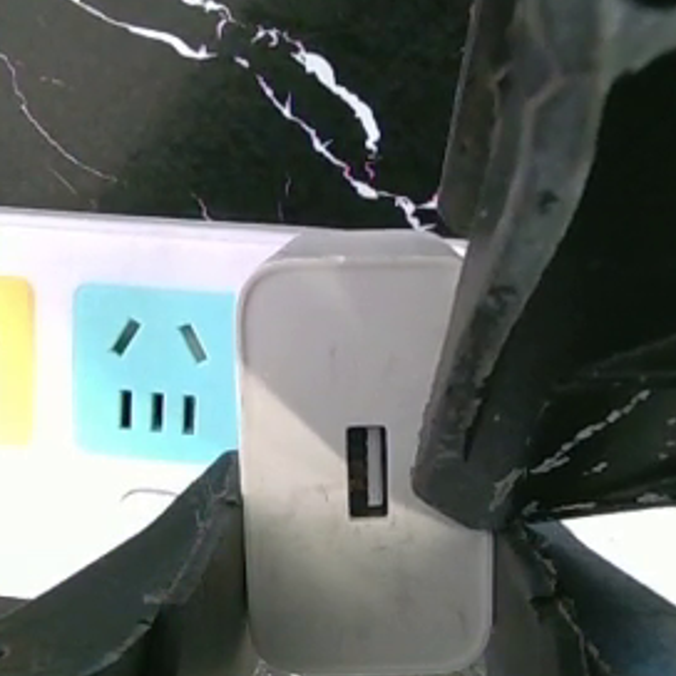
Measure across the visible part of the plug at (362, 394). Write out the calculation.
Real span ≈ 5.5 cm
Edge pixels: (357, 236), (371, 673)
Apparent span = √((371 - 357)² + (673 - 236)²) = 437 px
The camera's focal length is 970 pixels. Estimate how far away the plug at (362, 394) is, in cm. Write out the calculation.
Depth = focal length · real span / apparent span = 970 · 5.5 / 437 = 12.2 cm
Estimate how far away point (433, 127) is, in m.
0.206
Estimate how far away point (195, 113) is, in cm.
20.9
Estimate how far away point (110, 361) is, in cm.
18.7
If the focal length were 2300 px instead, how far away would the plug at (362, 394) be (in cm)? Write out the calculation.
Depth = focal length · real span / apparent span = 2300 · 5.5 / 437 = 28.9 cm
